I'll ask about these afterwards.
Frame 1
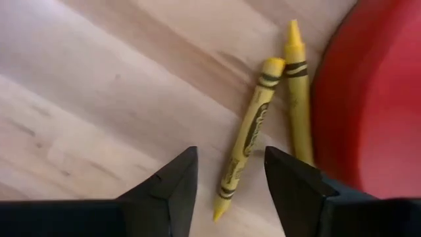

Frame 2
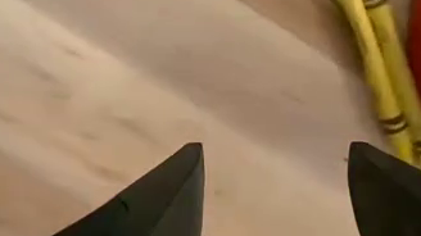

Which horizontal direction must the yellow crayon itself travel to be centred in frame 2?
left
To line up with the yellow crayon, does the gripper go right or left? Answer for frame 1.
right
